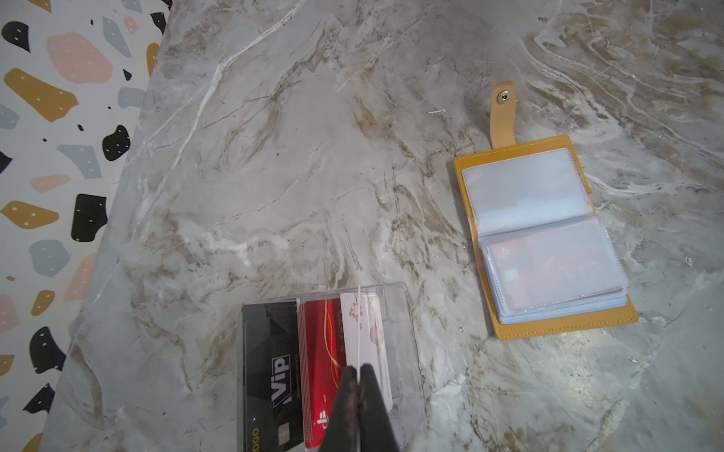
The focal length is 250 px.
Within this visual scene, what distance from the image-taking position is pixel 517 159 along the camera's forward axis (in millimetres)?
235

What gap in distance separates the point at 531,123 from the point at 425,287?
0.182 metres

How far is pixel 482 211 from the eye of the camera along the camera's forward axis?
22.9cm

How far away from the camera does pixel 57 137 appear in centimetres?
28.9

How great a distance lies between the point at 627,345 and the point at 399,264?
183mm

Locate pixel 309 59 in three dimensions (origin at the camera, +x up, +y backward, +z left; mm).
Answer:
(207, -316, 60)

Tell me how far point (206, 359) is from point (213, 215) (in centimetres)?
14.3

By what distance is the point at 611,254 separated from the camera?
20.2cm

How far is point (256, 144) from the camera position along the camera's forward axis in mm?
302

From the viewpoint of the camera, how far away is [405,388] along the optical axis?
0.215m

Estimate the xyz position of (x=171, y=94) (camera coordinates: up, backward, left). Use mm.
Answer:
(181, -345, 251)

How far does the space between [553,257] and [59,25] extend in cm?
55.4

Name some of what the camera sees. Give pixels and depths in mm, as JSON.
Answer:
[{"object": "snap", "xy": [503, 95], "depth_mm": 231}, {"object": "card holder", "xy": [542, 234], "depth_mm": 214}, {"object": "tabletop", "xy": [313, 176], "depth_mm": 279}]

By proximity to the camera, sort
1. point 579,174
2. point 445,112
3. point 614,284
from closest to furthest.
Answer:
1. point 614,284
2. point 579,174
3. point 445,112

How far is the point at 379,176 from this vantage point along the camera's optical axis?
265 millimetres

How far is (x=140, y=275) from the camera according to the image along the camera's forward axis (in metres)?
0.291

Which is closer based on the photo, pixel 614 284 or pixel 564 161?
pixel 614 284

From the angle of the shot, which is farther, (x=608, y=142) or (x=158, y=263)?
(x=158, y=263)
